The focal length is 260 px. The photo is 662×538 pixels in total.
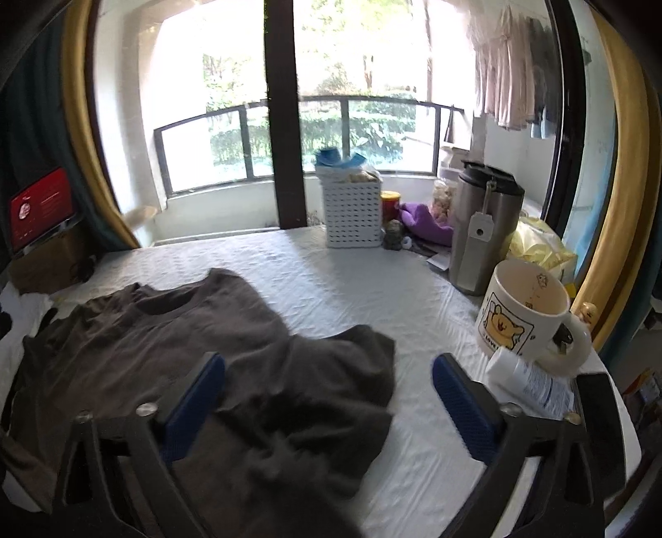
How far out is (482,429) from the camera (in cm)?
6.2

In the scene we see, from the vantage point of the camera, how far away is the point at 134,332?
281mm

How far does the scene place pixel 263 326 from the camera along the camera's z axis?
26.6 cm

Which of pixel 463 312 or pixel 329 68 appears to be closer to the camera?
pixel 463 312

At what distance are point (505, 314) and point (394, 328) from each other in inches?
4.94

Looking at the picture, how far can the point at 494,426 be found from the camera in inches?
2.27

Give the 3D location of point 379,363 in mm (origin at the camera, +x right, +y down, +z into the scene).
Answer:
(47, 73, 220)

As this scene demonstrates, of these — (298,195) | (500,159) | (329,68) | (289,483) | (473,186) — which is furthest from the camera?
(500,159)

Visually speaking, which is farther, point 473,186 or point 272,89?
point 272,89

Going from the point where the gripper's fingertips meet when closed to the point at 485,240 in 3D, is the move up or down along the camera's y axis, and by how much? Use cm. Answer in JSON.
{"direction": "up", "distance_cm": 8.5}

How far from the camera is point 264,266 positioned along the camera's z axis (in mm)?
405

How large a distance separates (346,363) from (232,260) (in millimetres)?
308

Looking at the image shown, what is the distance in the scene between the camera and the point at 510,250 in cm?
27.5

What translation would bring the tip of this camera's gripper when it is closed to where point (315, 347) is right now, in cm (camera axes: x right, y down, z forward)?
(-1.2, 1.9, 8.9)

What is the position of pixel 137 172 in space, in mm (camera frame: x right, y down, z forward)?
(-1479, -865, 1424)

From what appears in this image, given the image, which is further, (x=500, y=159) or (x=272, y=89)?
(x=500, y=159)

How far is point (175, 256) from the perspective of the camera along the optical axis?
0.461 m

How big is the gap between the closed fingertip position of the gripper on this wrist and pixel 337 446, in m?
0.085

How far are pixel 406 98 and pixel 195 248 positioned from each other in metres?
1.952

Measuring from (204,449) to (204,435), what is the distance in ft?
0.047

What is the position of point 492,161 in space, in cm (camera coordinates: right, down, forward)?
(135.8, -101.3, 160.3)

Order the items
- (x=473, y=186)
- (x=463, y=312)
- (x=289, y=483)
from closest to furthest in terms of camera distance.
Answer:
(x=289, y=483) < (x=473, y=186) < (x=463, y=312)

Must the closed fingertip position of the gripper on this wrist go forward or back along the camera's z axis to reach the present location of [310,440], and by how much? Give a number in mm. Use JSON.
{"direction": "forward", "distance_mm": 34}

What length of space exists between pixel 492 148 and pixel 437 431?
2.217 meters

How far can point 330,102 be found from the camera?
1546mm

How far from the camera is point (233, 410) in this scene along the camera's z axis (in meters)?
0.193

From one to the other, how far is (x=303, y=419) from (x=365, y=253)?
0.297 metres
